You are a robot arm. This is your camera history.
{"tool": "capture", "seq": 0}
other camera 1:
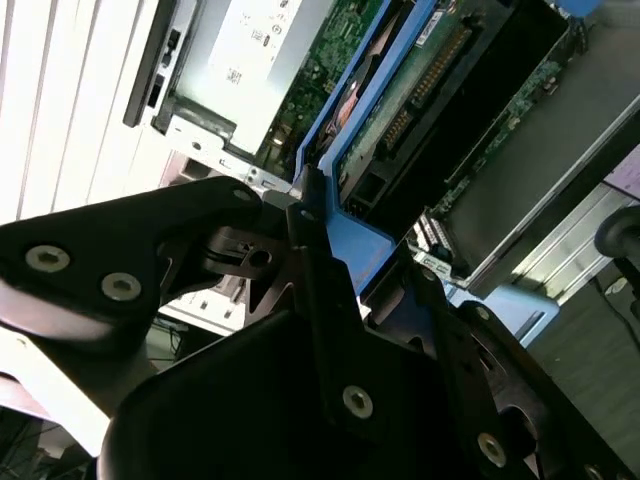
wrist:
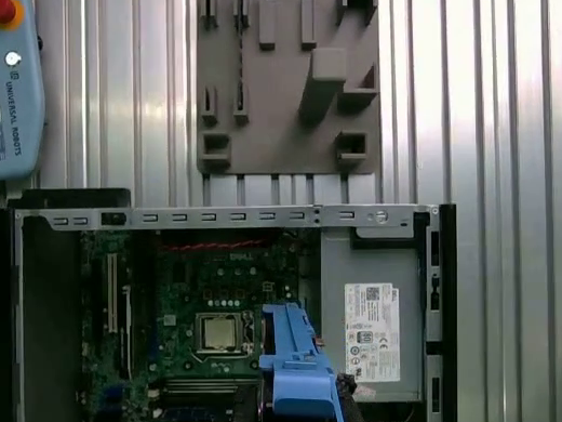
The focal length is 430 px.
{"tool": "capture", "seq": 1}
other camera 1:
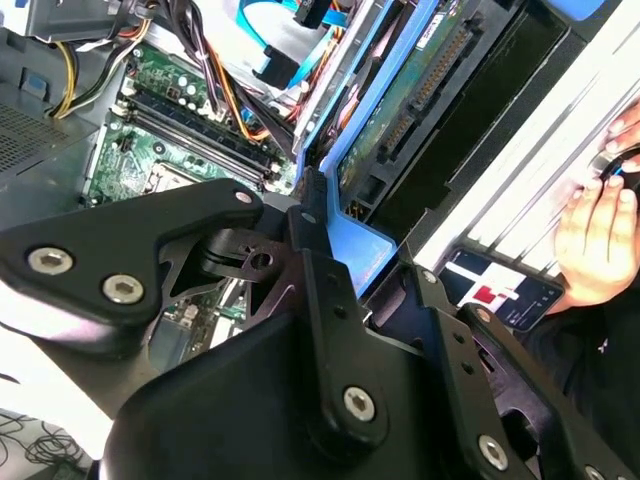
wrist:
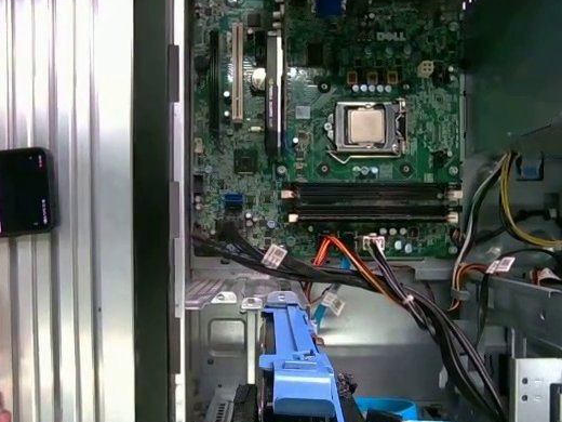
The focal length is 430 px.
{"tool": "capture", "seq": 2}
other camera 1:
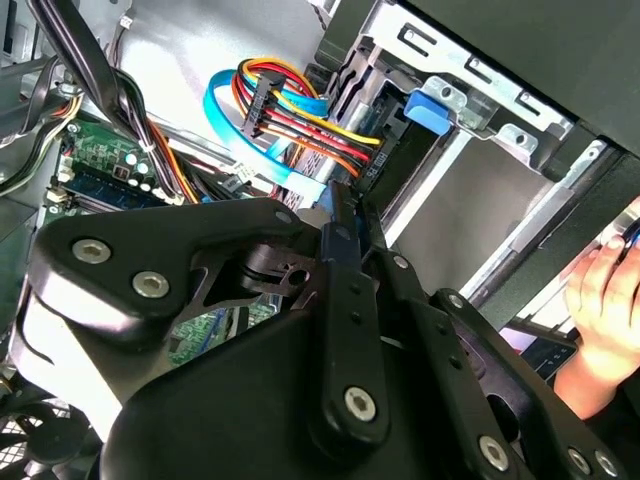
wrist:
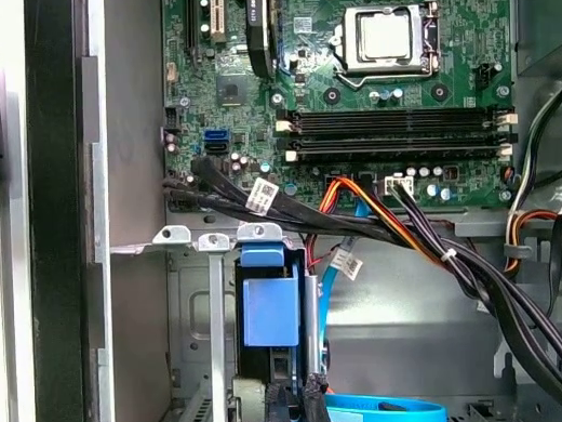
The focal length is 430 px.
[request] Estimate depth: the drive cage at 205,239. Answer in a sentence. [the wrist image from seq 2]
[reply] Relative to the camera, the drive cage at 205,239 sits at a depth of 16.4 cm.
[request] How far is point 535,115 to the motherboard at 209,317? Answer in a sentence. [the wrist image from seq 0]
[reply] As the crow flies, point 535,115 to the motherboard at 209,317 is 44.1 cm.
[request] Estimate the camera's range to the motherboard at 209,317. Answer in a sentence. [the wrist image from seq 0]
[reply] The distance from the camera to the motherboard at 209,317 is 46.4 cm.
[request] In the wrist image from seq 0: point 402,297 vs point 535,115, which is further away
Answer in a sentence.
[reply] Between point 402,297 and point 535,115, the greater distance from the camera belongs to point 535,115.
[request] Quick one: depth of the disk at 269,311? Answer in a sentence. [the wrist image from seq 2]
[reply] The estimated depth of the disk at 269,311 from the camera is 16.3 cm.
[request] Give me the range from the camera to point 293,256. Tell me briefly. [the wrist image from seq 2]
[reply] By my estimate, point 293,256 is 17.5 cm from the camera.
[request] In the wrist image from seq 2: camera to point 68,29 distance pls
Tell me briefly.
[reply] The depth of point 68,29 is 15.3 cm.
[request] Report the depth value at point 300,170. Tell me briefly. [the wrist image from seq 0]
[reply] Point 300,170 lies at roughly 49.0 cm from the camera.
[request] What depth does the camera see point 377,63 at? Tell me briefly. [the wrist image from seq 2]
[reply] The z-distance from the camera to point 377,63 is 30.4 cm.
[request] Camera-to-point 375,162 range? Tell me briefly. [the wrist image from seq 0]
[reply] Point 375,162 is at a depth of 49.7 cm.
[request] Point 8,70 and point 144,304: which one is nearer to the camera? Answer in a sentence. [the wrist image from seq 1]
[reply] Looking at point 8,70 and point 144,304, what sits nearer the lens is point 144,304.
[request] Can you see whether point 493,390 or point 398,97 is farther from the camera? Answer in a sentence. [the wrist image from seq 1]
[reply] Comparing how far point 493,390 and point 398,97 are from the camera, the farther is point 398,97.
